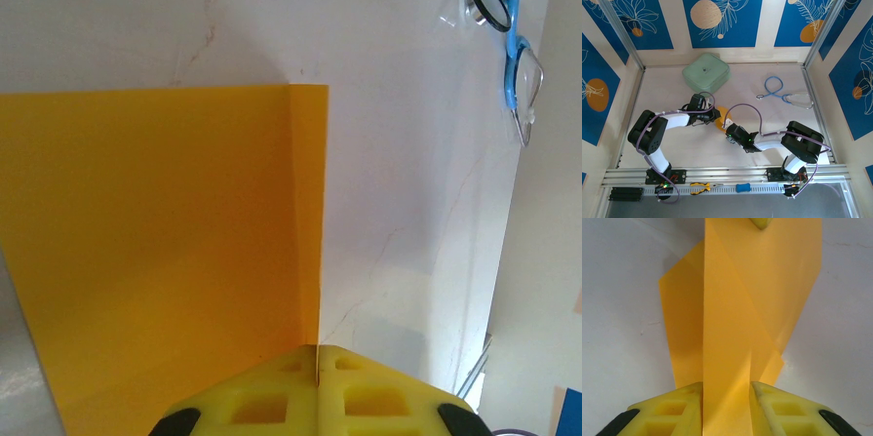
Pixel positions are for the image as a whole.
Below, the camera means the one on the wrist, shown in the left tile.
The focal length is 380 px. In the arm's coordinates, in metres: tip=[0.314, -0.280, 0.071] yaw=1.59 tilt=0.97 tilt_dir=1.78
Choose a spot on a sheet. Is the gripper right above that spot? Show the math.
Sheet: pixel (157, 233)
Spot straight below the gripper: (190, 308)
Error right in the image ≈ -0.008 m
Error up in the image ≈ 0.027 m
Image right, in the arm's axes = (cos(yaw), sin(yaw)) = (cos(1.59), sin(1.59)) = (-0.019, 1.000)
Image up, in the arm's axes = (-sin(yaw), cos(yaw)) = (-1.000, -0.019)
Move = error right × image right + error up × image up = -0.008 × (-0.019, 1.000) + 0.027 × (-1.000, -0.019) = (-0.027, -0.009) m
Target = tip + move = (0.314, -0.280) + (-0.027, -0.009) = (0.287, -0.289) m
Length of the move = √((-0.027)² + (-0.009)²) = 0.028 m
Lined up (within 0.02 m)? 0.028 ≥ 0.02, so no
